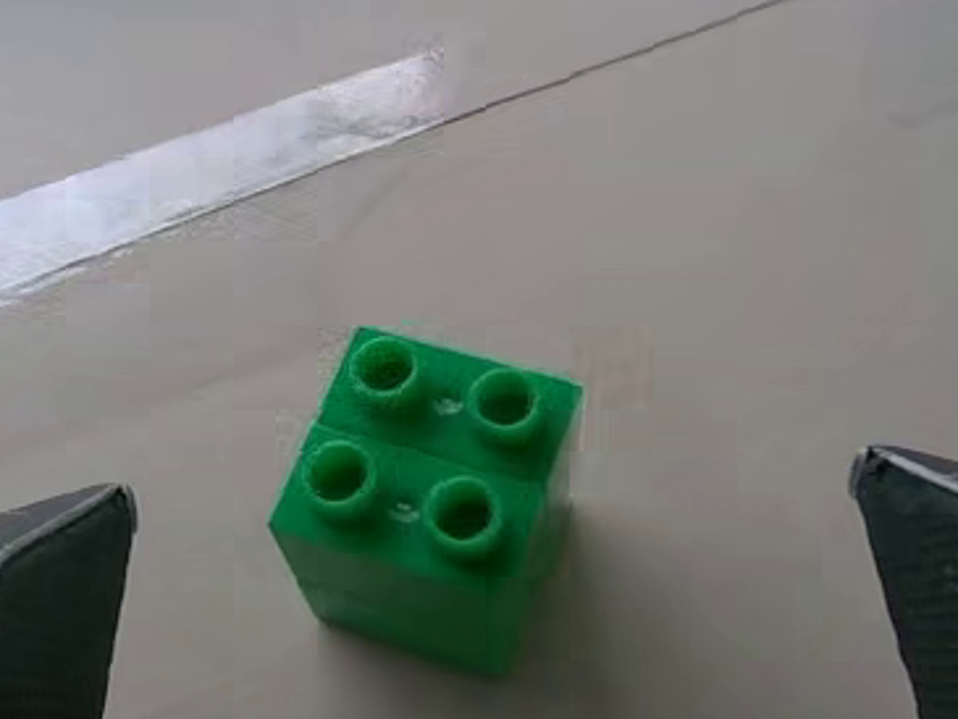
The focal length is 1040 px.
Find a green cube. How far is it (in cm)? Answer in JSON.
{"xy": [416, 528], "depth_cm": 12.3}
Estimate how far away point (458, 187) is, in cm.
18.1
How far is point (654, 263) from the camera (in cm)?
17.2
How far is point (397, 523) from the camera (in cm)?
12.4
